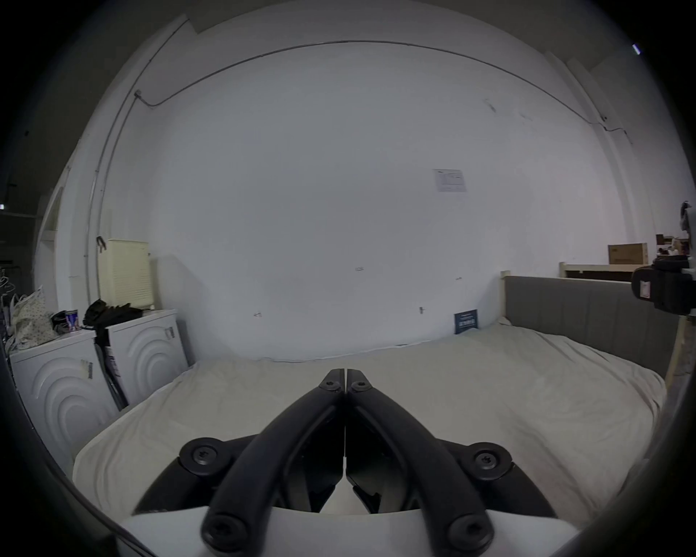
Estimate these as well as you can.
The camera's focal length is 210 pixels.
camera to the spot at pixel (202, 237) distance pls
Tell me briefly.
Maybe 1156mm.
How far from the camera would you say the spot at pixel (511, 401) is? Tell me briefly.
It's roughly 430mm from the lens.
Could you check if the spot at pixel (229, 194) is closer to the camera than 2000mm?
Yes
How far does the camera sit from the spot at pixel (436, 355)? Tell me briefly.
901mm.
Which one is more distant from the lens: the spot at pixel (486, 265) or the spot at pixel (488, 433)? Tell me briefly.
the spot at pixel (486, 265)
Distance of the spot at pixel (229, 194) relative to the spot at pixel (484, 290)? Tell me briefly.
1800mm
Depth estimate for the spot at pixel (484, 290), please. Tell me briefly.
Depth: 1178mm.
